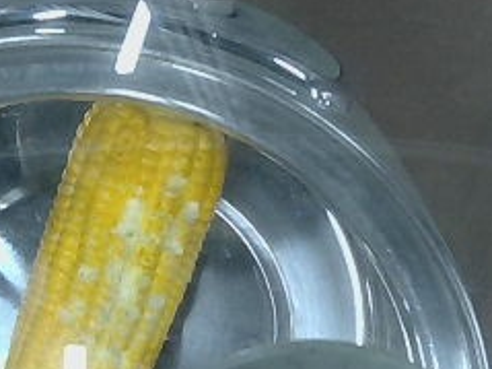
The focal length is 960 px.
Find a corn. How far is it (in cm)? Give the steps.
Position in the image: (143, 178)
Edge pixels: (18, 321), (153, 366)
Apparent size = √((153 − 18)² + (366 − 321)²) = 142 px
Actual size ≈ 4.7 cm
Distance = focal length × actual size ÷ apparent size = 960 × 4.7 ÷ 142 = 31.8 cm
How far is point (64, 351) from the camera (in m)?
0.31
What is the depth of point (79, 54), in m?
0.25
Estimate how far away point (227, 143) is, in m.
0.31
